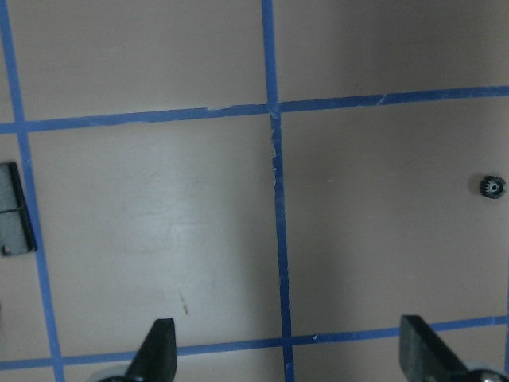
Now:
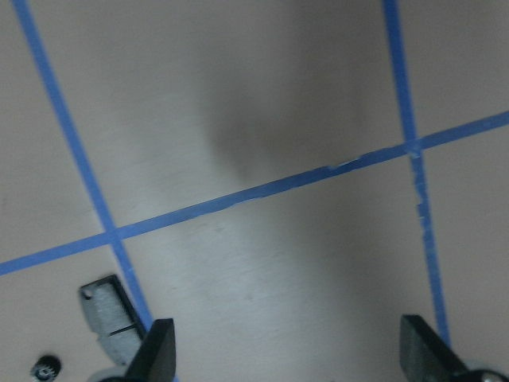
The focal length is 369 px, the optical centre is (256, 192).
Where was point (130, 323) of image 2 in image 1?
[16, 206]
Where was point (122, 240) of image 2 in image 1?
[28, 133]
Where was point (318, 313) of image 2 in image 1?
[179, 235]
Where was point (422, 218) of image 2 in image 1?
[275, 169]
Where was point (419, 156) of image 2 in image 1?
[278, 117]
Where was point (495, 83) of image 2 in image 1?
[341, 72]
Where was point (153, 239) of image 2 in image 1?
[54, 137]
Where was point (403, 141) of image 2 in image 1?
[267, 102]
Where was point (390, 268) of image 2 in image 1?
[244, 207]
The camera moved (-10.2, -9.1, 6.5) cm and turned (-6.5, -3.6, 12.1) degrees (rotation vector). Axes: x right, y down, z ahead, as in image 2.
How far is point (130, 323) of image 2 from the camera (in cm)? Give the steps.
Match in image 1: (16, 206)
Lens distortion: small
Corrected for the turn = (16, 206) rotated by (6.5, 3.6, -12.1) degrees = (52, 210)
Shift in y = 210 - 323 = -113 px
Pixels from centre = 210 - 192 = 18 px
Depth = (focal length * move down - pixels from centre * move ahead) / shift = (369 * (-9.1) - 18 * 6.5) / (-113) = (-3357.9 - 117) / (-113) = -3474.9 / (-113) = 30.8 cm
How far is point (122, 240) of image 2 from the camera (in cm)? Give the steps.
Match in image 1: (28, 133)
Lens distortion: small
Corrected for the turn = (28, 133) rotated by (6.5, 3.6, -12.1) degrees = (44, 139)
Shift in y = 139 - 240 = -101 px
Pixels from centre = 139 - 192 = -53 px
Depth = (focal length * move down - pixels from centre * move ahead) / shift = (369 * (-9.1) - (-53) * 6.5) / (-101) = (-3357.9 - (-344.5)) / (-101) = -3013.4 / (-101) = 29.8 cm
